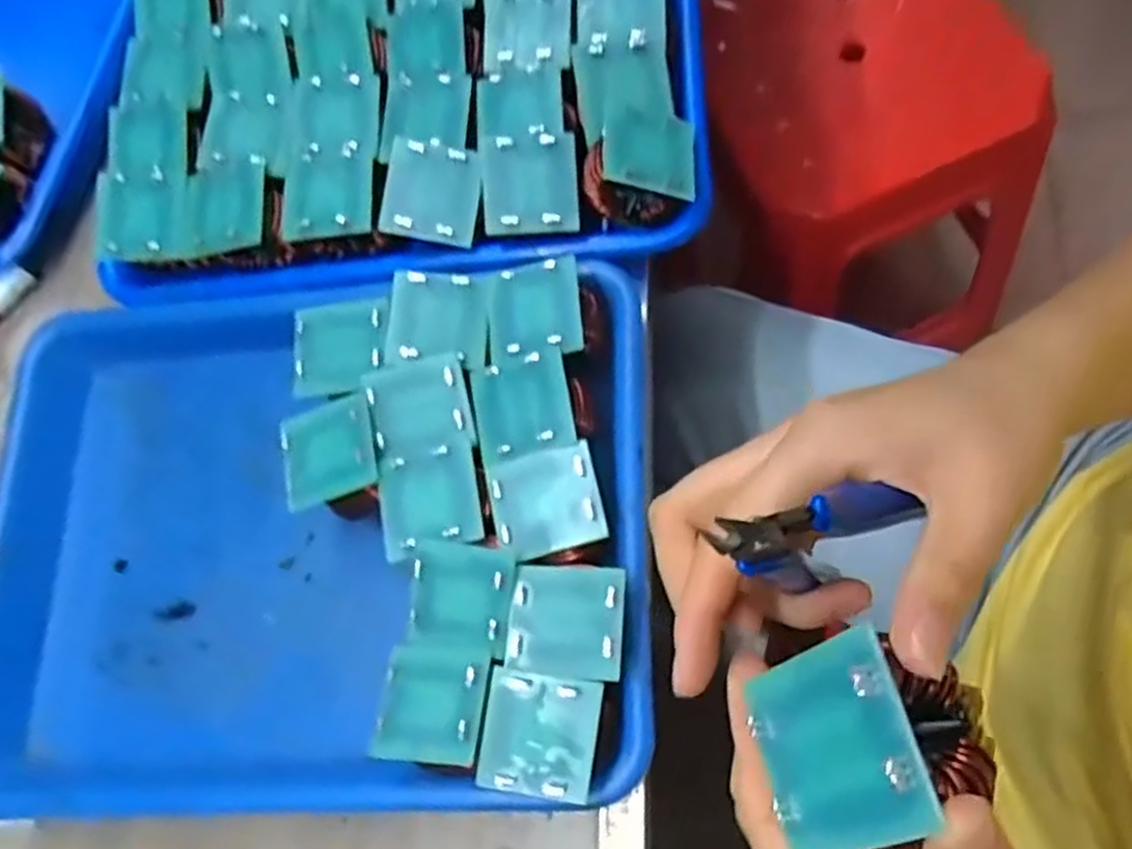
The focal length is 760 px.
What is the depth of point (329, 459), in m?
0.338
